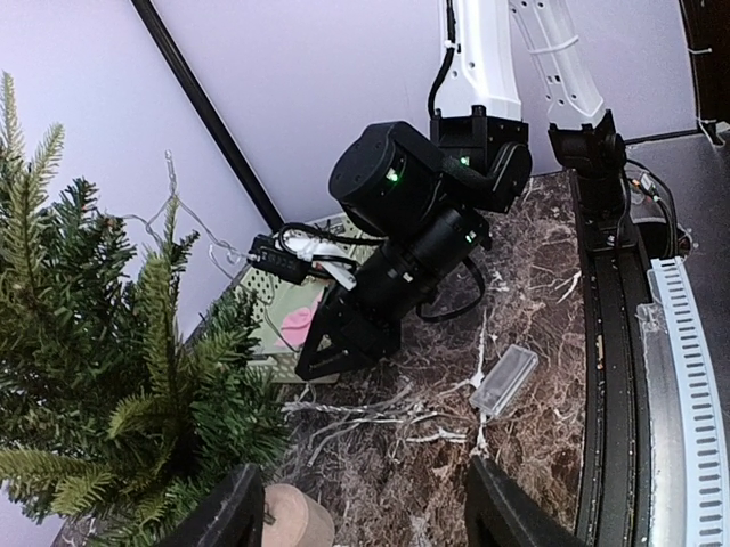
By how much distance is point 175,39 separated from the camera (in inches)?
30.00

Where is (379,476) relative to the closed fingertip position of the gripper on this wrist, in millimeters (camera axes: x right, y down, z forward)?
(21, 139, 249)

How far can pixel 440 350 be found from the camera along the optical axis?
17.08 inches

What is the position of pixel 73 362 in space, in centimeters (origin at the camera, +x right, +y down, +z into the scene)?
(-12.8, 4.0, 14.3)

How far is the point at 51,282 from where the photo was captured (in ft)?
0.470

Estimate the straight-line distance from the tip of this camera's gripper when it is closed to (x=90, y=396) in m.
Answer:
0.137

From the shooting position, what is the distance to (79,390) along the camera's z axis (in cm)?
14.3

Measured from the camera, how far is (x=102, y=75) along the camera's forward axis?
2.077 feet

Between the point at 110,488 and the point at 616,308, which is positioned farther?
the point at 616,308

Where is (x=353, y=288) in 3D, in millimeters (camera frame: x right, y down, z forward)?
(-2, 11, 319)

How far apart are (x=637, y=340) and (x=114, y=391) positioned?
41.9 cm

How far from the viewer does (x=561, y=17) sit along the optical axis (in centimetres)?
30.4

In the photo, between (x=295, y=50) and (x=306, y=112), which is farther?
(x=306, y=112)

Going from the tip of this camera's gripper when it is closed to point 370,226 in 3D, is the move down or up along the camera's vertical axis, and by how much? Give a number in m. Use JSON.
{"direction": "up", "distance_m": 0.089}

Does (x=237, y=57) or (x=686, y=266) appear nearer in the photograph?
(x=686, y=266)

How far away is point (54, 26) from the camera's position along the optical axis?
1.712ft

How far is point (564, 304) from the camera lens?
15.52 inches

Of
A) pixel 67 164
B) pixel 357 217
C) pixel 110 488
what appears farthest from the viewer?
pixel 67 164

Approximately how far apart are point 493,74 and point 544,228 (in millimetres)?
301

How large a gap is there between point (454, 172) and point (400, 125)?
52 mm

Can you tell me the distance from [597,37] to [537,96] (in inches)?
6.31

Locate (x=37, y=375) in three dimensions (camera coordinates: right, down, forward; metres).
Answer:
(-0.140, 0.044, 0.129)

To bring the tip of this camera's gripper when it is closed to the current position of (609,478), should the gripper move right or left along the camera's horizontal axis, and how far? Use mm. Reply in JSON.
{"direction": "right", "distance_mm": 198}

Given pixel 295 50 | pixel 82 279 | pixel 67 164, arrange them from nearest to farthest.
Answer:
pixel 82 279
pixel 67 164
pixel 295 50

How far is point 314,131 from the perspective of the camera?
826mm

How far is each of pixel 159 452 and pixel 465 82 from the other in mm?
327

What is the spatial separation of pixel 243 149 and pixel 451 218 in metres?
0.788
